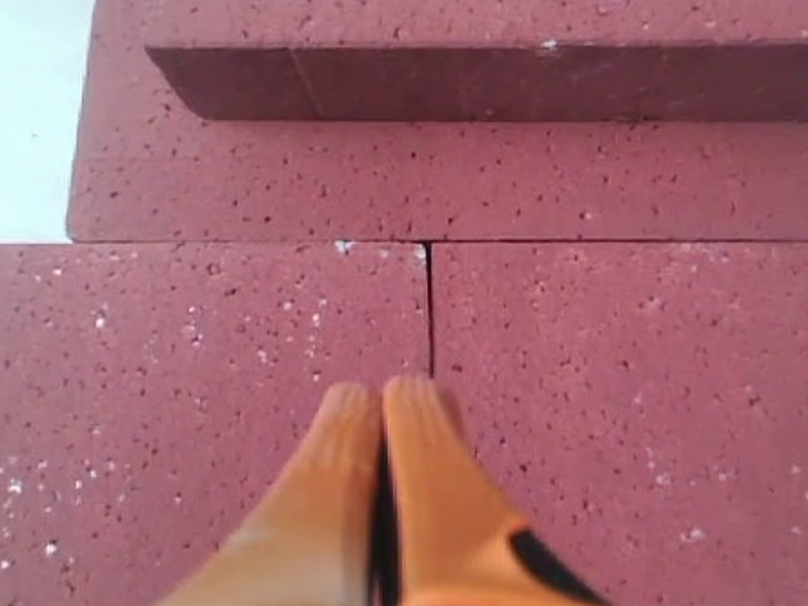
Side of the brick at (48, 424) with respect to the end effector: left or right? left
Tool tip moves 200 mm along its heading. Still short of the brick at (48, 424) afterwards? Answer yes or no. no
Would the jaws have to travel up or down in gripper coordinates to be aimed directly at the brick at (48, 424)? down
